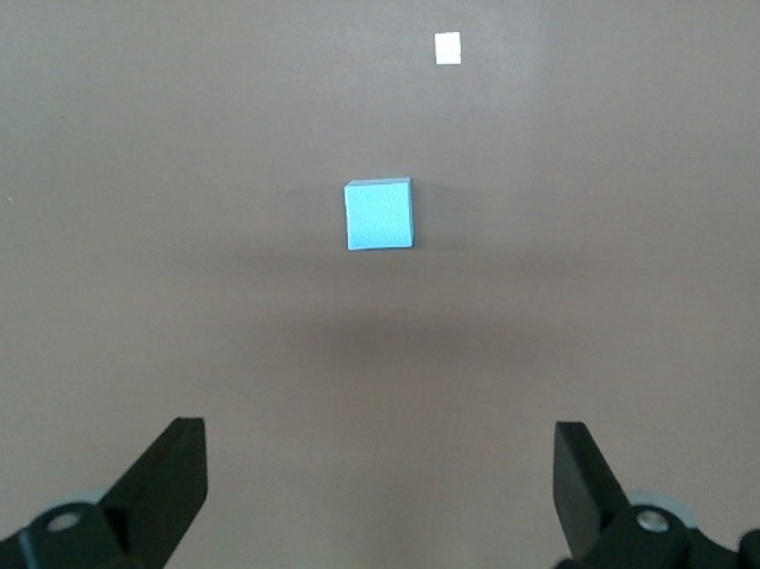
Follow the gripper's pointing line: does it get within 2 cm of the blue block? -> No
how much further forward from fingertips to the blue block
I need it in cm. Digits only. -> 39
